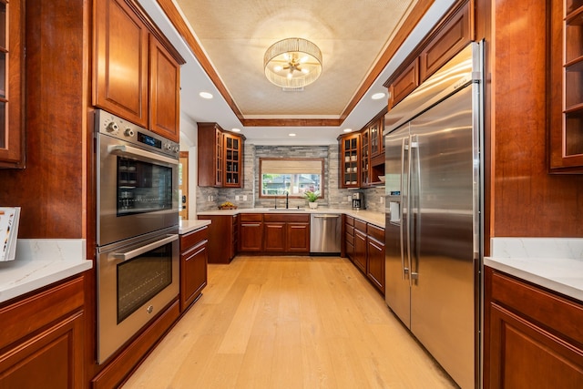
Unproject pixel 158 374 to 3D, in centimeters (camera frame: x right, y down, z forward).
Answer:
(-87, 118, 160)

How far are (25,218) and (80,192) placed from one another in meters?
0.31

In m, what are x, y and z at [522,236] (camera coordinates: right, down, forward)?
(1.22, 0.22, 1.29)

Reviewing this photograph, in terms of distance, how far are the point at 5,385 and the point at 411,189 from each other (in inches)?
92.3

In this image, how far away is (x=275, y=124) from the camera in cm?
427

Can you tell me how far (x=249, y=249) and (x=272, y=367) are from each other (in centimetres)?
290

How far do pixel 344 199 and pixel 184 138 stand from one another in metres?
3.31

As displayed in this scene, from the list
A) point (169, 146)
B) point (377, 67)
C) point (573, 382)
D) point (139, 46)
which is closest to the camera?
point (573, 382)

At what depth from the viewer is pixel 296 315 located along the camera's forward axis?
7.74ft

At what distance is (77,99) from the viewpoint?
4.07 ft

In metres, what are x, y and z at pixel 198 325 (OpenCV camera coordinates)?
(-0.83, 1.16, 2.18)

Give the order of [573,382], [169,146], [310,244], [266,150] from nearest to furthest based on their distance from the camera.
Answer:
[573,382], [169,146], [310,244], [266,150]

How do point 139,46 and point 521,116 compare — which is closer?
point 521,116

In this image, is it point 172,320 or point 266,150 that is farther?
point 266,150

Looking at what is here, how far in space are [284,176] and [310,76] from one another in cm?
308

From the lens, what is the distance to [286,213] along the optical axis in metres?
4.54

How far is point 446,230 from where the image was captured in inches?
61.5

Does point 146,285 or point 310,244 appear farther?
point 310,244

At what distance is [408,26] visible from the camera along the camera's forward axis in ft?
6.21

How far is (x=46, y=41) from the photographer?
48.8 inches

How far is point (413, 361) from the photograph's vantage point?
1741mm

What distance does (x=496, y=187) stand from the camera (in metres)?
1.29

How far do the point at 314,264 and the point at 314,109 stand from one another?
8.32ft
